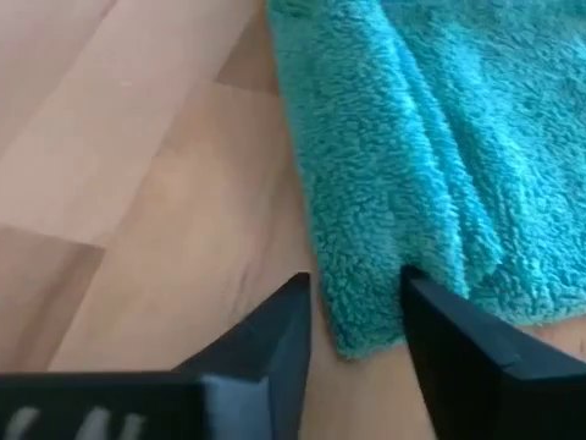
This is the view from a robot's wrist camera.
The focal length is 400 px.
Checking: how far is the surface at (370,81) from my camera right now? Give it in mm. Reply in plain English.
The surface at (370,81) has a depth from the camera of 122 mm.
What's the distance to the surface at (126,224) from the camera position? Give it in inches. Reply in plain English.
The surface at (126,224) appears at a camera distance of 4.6 in.
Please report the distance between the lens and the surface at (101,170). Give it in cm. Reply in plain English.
The surface at (101,170) is at a depth of 12.2 cm.
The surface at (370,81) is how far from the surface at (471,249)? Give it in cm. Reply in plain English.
Going straight from the surface at (471,249) to the surface at (370,81) covers 6.0 cm.
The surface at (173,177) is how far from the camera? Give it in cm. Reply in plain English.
The estimated depth of the surface at (173,177) from the camera is 12.3 cm.
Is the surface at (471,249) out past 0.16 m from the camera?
nope
